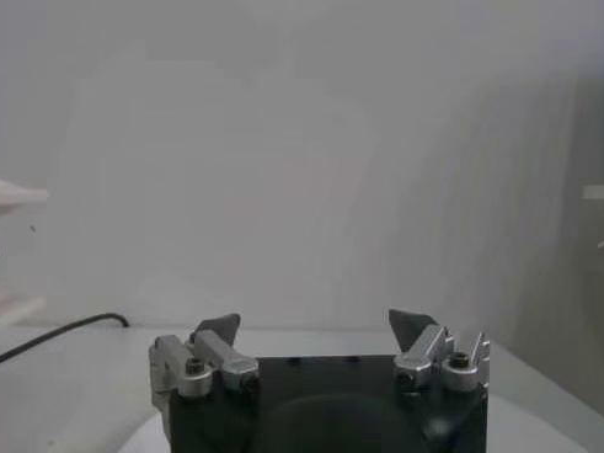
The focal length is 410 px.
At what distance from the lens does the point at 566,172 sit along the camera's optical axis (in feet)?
1.95

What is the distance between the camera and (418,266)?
1.933 ft

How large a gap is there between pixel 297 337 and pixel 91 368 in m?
0.25

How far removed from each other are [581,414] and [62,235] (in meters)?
0.64

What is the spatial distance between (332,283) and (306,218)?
0.10 meters

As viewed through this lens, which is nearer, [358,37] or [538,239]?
[358,37]

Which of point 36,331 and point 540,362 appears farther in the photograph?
point 540,362

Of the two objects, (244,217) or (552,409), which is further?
(244,217)

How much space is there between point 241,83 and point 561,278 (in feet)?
1.81

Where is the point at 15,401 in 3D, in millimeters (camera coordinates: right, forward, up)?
(-257, 359, -157)

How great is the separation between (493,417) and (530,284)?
0.31 meters

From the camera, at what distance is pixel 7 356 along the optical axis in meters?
0.44

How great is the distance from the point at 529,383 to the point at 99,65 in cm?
64.7

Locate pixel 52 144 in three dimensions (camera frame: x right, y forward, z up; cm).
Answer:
(-32.9, 53.4, 10.7)

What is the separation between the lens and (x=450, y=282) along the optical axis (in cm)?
59.7

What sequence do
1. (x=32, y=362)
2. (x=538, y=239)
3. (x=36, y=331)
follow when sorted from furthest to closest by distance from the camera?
(x=538, y=239), (x=36, y=331), (x=32, y=362)

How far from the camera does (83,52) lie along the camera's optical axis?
0.52 m

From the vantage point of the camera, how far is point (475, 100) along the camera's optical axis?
570 mm

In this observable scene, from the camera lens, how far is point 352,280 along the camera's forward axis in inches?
22.95

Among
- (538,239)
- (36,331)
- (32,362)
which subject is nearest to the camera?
(32,362)

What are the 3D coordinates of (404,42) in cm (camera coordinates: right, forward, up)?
(13.9, 55.2, 25.0)

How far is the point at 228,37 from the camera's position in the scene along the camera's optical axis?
1.747 ft

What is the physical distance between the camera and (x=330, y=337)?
0.56 meters
